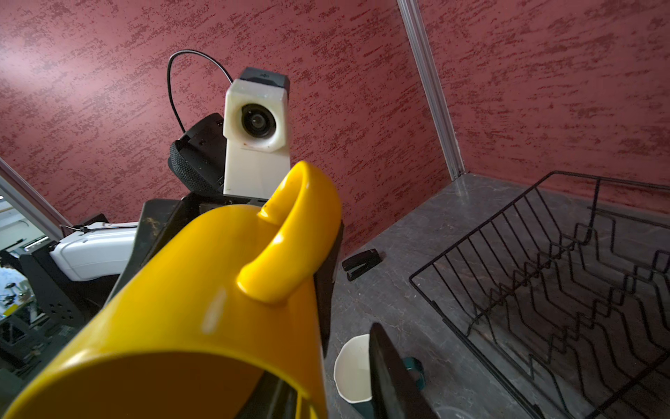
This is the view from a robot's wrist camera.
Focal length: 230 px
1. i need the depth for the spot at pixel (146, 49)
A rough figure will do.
52 centimetres
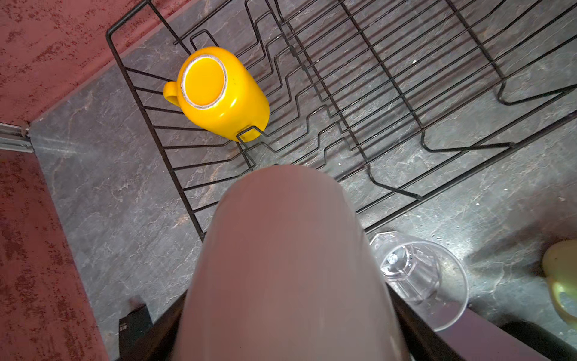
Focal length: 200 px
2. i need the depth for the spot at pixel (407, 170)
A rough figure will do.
29 centimetres
